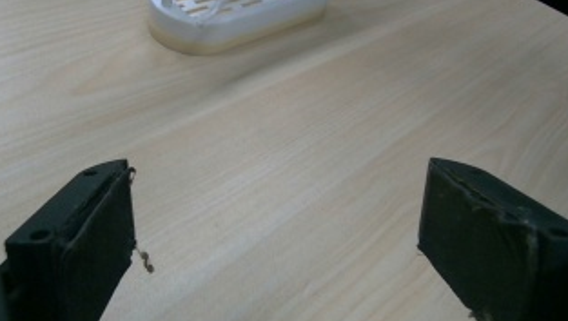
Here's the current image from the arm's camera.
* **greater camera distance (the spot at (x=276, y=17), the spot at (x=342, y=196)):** the spot at (x=276, y=17)
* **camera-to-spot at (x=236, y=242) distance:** 0.180 metres
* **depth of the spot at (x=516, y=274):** 0.073 metres
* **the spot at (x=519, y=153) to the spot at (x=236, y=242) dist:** 0.220 metres
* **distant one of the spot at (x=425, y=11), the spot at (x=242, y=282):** the spot at (x=425, y=11)
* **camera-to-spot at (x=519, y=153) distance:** 0.290 metres
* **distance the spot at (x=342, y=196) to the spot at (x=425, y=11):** 0.275 metres
